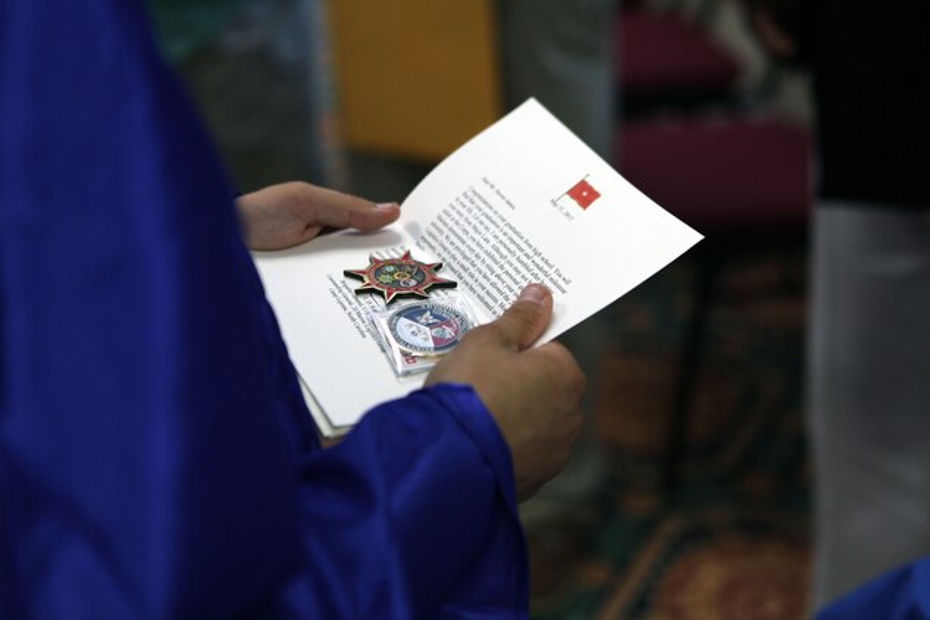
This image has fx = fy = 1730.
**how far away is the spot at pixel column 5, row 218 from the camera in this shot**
It's 654 millimeters away.

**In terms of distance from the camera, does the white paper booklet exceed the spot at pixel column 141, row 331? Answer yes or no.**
Yes

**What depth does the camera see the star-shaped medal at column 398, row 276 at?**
It's about 924 millimeters away.

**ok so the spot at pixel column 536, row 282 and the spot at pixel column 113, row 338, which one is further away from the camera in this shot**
That's the spot at pixel column 536, row 282.

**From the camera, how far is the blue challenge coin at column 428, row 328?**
The depth is 887 millimeters.

